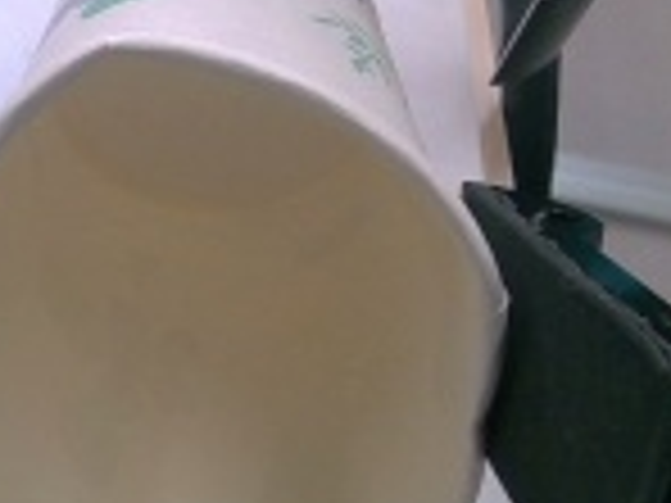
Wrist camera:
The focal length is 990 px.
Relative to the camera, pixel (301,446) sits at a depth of ten centimetres.
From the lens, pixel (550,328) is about nine centimetres away.
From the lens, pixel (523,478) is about nine centimetres away.
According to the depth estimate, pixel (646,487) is eight centimetres from the camera.
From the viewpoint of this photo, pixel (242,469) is ten centimetres away.
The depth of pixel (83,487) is ten centimetres.
